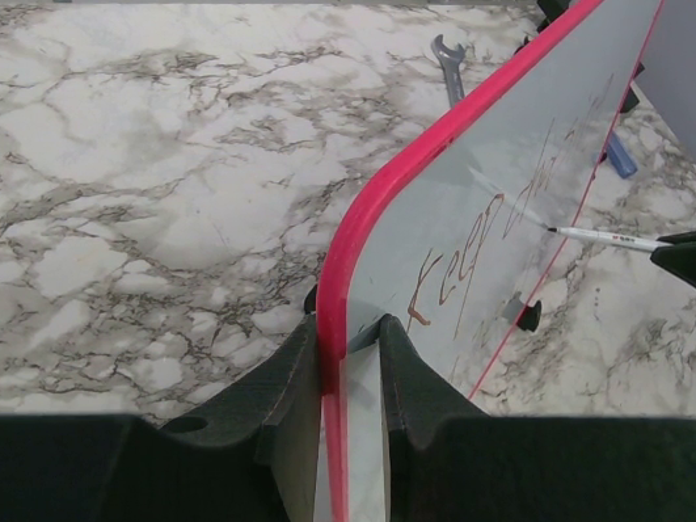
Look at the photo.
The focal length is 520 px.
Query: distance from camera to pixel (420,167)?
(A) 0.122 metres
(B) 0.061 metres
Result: A
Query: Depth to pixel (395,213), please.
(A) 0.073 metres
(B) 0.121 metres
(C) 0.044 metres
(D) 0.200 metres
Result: B
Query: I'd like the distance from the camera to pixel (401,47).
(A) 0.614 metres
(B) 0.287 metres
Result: A
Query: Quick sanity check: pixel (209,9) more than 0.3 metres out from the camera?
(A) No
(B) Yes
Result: B
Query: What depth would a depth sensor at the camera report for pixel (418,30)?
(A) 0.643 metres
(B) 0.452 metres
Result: A
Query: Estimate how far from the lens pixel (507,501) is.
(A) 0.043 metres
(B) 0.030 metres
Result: B
